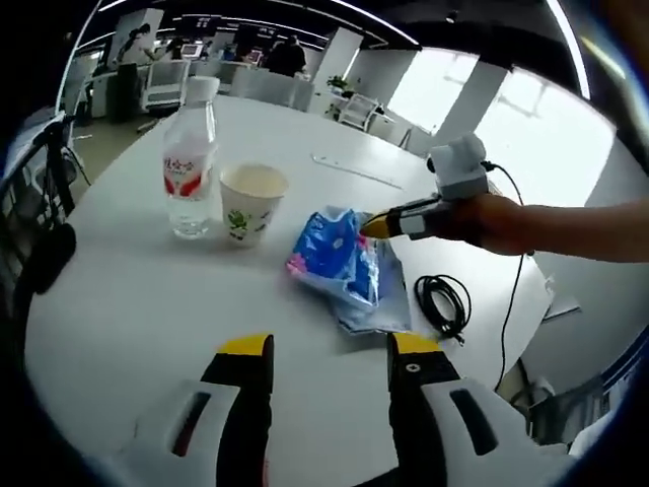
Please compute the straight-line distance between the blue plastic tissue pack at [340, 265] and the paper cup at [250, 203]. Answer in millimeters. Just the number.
116
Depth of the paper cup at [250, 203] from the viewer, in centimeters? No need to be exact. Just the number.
19
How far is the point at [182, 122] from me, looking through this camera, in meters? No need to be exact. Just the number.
0.13
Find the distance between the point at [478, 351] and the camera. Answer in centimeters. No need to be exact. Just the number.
26
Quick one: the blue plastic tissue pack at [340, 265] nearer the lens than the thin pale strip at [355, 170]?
Yes.
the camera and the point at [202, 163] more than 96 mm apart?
Yes.
